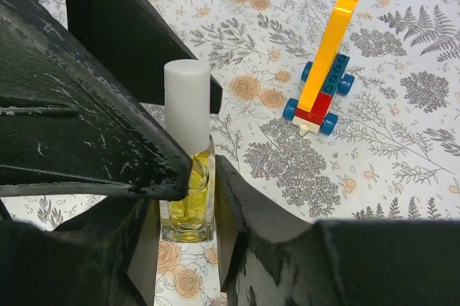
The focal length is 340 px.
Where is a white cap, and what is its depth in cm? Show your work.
Position in the image: (187, 71)
Opposite edges: (165, 107), (209, 107)
Span in the image = 209 − 165 = 44 px
Real span ≈ 1.5 cm
Distance from the camera = focal length × real span ÷ span in the image = 340 × 1.5 ÷ 44 = 11.6 cm
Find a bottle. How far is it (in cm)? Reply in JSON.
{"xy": [187, 215], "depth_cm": 12.2}
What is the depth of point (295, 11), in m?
0.520
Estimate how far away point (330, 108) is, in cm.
43.5
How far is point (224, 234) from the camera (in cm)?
9.7
